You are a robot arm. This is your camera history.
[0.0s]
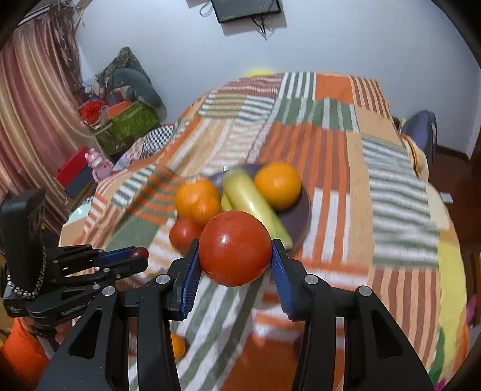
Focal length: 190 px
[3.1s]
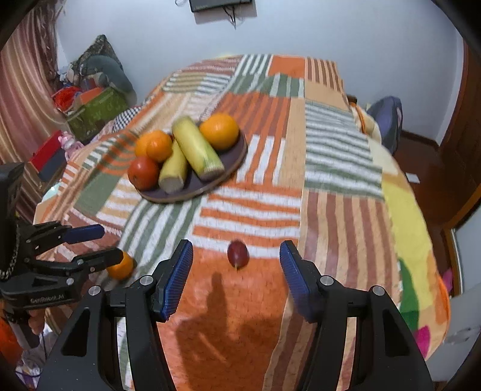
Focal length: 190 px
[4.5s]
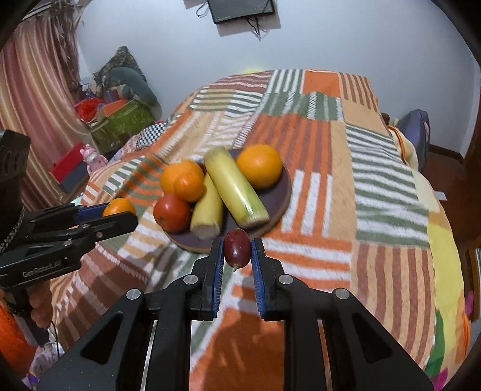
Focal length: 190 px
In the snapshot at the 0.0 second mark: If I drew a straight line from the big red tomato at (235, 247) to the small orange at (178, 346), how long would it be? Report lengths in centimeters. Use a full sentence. The actual distance between the big red tomato at (235, 247) and the small orange at (178, 346) is close to 14.6 cm.
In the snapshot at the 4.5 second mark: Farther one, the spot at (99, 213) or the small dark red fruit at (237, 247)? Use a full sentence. Of the spot at (99, 213) and the small dark red fruit at (237, 247), the one with the larger depth is the spot at (99, 213).
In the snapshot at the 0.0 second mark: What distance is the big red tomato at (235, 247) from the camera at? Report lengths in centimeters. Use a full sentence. The range from the camera to the big red tomato at (235, 247) is 9.6 cm.
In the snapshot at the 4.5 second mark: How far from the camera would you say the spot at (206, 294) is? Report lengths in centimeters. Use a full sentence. The spot at (206, 294) lies at roughly 7.0 cm from the camera.
